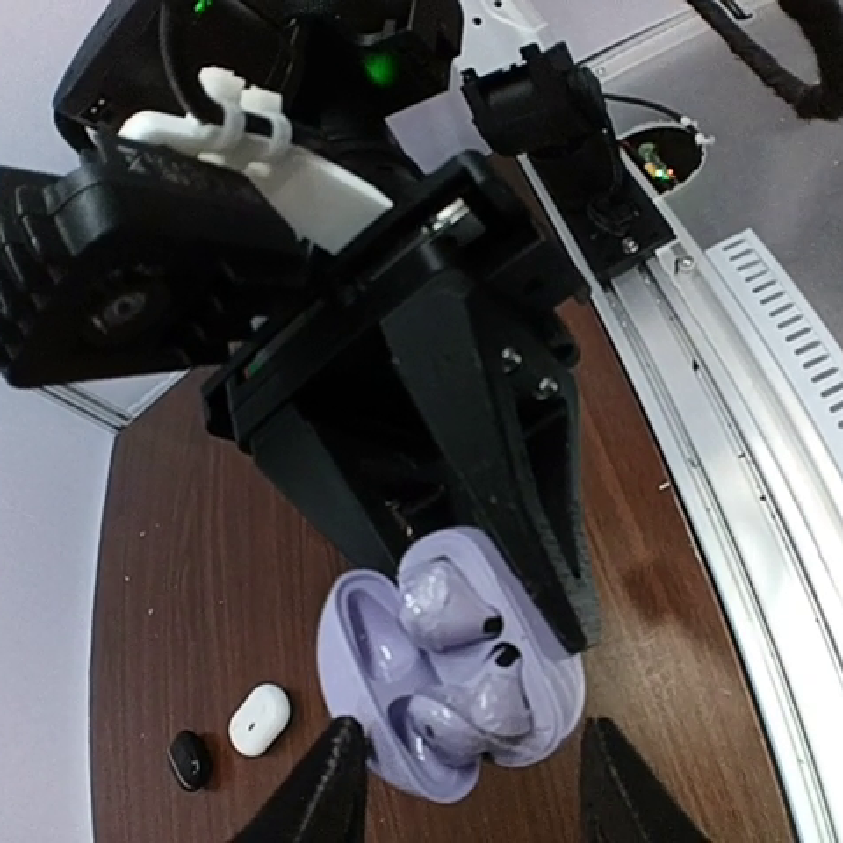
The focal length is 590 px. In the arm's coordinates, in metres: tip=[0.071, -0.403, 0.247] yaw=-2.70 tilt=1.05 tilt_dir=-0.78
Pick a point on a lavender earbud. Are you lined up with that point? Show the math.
Lavender earbud: at (445, 615)
Where the gripper would land, going straight down: (472, 746)
Gap right in the image ~ -0.001 m
Gap up in the image ~ 0.023 m
Image right, in the arm's axes = (cos(yaw), sin(yaw)) = (cos(-2.70), sin(-2.70)) = (-0.904, -0.427)
Image up, in the arm's axes = (-sin(yaw), cos(yaw)) = (0.427, -0.904)
Move = gap right * image right + gap up * image up = -0.001 * (-0.904, -0.427) + 0.023 * (0.427, -0.904) = (0.011, -0.020) m
New position = tip + move = (0.071, -0.403) + (0.011, -0.020) = (0.082, -0.423) m
Length of the move = sqrt(0.011**2 + (-0.020)**2) = 0.023 m
Lined up (within 0.02 m)? 0.023 >= 0.02, so no
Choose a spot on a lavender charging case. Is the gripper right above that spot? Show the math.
Lavender charging case: at (371, 668)
Where the gripper would land, going straight down: (472, 746)
Gap right in the image ~ -0.016 m
Gap up in the image ~ 0.014 m
Image right, in the arm's axes = (cos(yaw), sin(yaw)) = (cos(-2.70), sin(-2.70)) = (-0.904, -0.427)
Image up, in the arm's axes = (-sin(yaw), cos(yaw)) = (0.427, -0.904)
Move = gap right * image right + gap up * image up = -0.016 * (-0.904, -0.427) + 0.014 * (0.427, -0.904) = (0.020, -0.006) m
New position = tip + move = (0.071, -0.403) + (0.020, -0.006) = (0.091, -0.409) m
Length of the move = sqrt(0.020**2 + (-0.006)**2) = 0.021 m
Lined up (within 0.02 m)? 0.021 >= 0.02, so no
